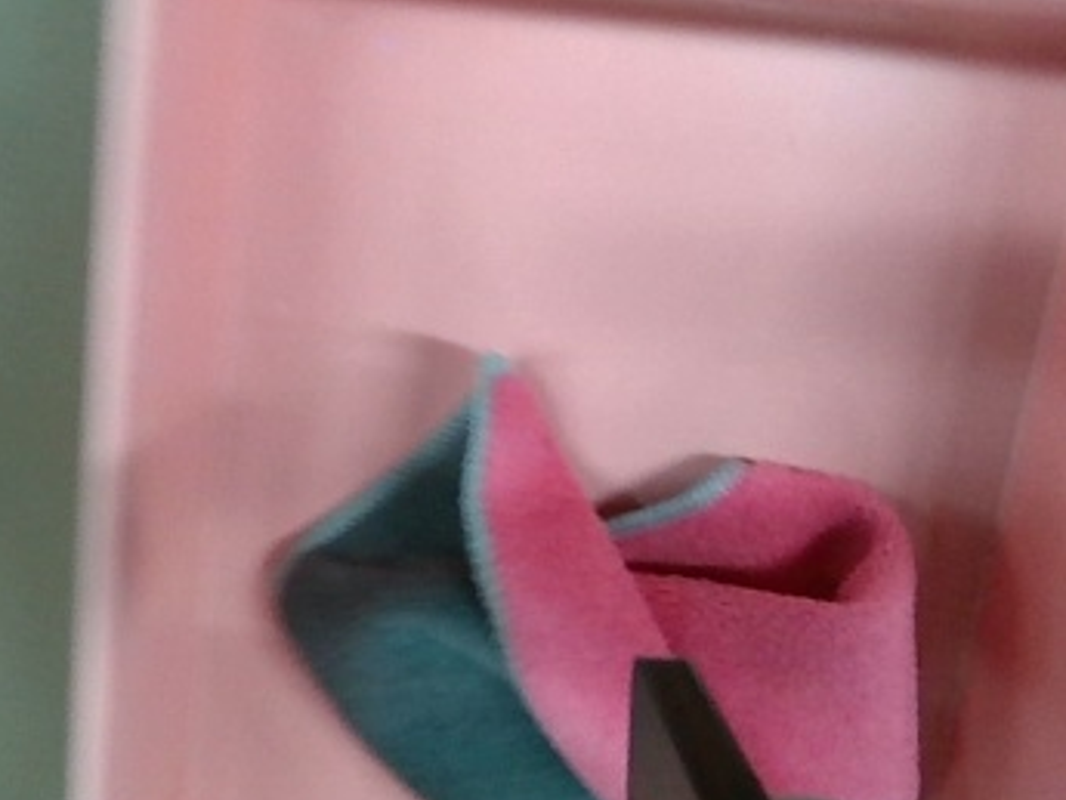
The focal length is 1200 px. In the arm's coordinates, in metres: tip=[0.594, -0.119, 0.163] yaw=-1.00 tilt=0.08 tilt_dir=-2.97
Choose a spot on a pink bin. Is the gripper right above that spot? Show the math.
Pink bin: pixel (974, 230)
Going straight down, the gripper lands at: (341, 355)
Offset right in the picture ≈ 0.167 m
Offset up in the picture ≈ 0.034 m
Picture right, in the arm's axes = (cos(yaw), sin(yaw)) = (cos(-1.00), sin(-1.00)) = (0.540, -0.841)
Picture up, in the arm's axes = (-sin(yaw), cos(yaw)) = (0.841, 0.540)
Move = offset right · picture right + offset up · picture up = 0.167 · (0.540, -0.841) + 0.034 · (0.841, 0.540) = (0.119, -0.122) m
New position = tip + move = (0.594, -0.119) + (0.119, -0.122) = (0.713, -0.241) m
Distance to move = √(0.119² + (-0.122)²) = 0.170 m
Lined up (within 0.02 m)? 0.170 ≥ 0.02, so no
